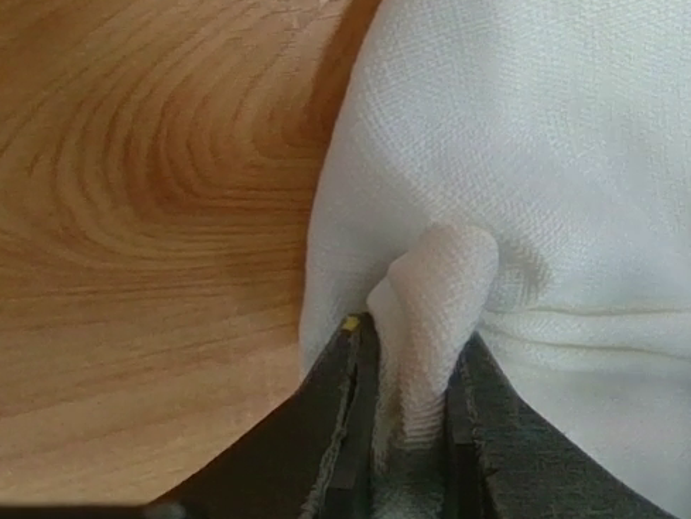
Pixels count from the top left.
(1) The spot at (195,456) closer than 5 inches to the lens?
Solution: no
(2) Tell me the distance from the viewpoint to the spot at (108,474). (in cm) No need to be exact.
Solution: Estimated at 16 centimeters.
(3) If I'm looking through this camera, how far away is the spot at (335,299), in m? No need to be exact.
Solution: That's 0.15 meters.
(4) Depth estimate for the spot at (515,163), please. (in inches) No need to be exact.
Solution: Depth: 6 inches.
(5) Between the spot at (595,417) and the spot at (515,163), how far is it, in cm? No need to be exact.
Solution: roughly 6 centimeters
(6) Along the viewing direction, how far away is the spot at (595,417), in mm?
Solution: Estimated at 179 millimeters.
